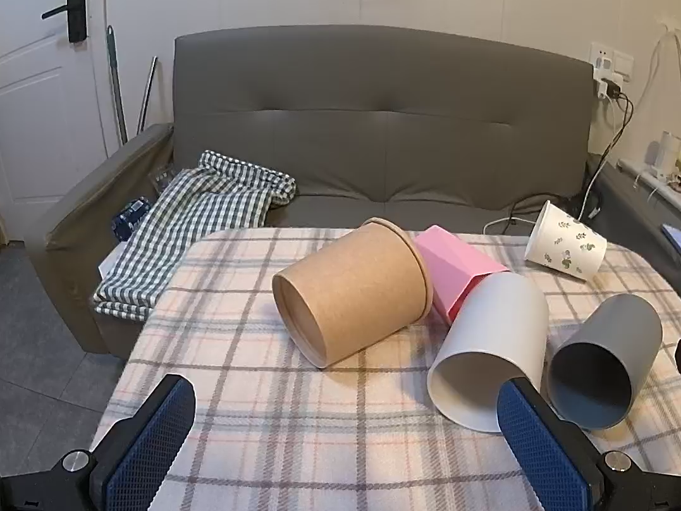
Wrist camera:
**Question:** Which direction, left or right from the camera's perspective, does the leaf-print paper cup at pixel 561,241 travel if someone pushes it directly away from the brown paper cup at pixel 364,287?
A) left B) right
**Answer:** B)

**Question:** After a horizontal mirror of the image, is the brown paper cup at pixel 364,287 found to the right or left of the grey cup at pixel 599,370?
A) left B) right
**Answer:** B)

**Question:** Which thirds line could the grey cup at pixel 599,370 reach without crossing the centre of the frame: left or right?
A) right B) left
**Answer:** A)

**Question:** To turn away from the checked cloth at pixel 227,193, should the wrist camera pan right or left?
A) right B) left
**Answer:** A)

